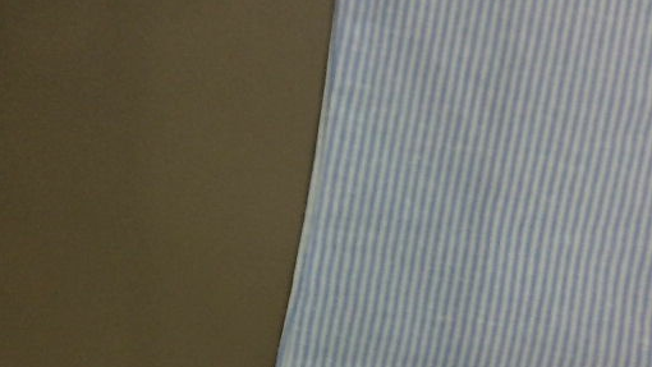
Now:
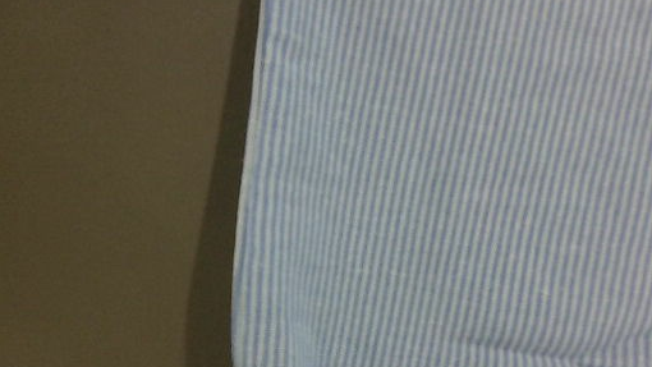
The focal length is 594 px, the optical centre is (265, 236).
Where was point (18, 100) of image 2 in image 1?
[37, 132]
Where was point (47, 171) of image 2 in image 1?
[68, 211]
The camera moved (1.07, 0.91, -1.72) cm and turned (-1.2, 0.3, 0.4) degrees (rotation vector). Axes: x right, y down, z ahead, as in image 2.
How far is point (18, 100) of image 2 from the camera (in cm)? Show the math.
In image 1: (37, 132)
Lens distortion: small
With the camera's turn undone = (37, 132) rotated by (1.2, -0.3, -0.4) degrees = (32, 121)
Shift in y = 121 - 100 = 21 px
Pixels from centre = 121 - 236 = -115 px
Depth = (focal length · move down - pixels from centre · move ahead) / shift = (594 · 0.91 - (-115) · (-1.72)) / 21 = (540.54 - 197.8) / 21 = 342.74 / 21 = 16.3 cm
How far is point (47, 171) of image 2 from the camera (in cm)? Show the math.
In image 1: (68, 211)
Lens distortion: small
With the camera's turn undone = (68, 211) rotated by (1.2, -0.3, -0.4) degrees = (64, 200)
Shift in y = 200 - 171 = 29 px
Pixels from centre = 200 - 236 = -36 px
Depth = (focal length · move down - pixels from centre · move ahead) / shift = (594 · 0.91 - (-36) · (-1.72)) / 29 = (540.54 - 61.92) / 29 = 478.62 / 29 = 16.5 cm
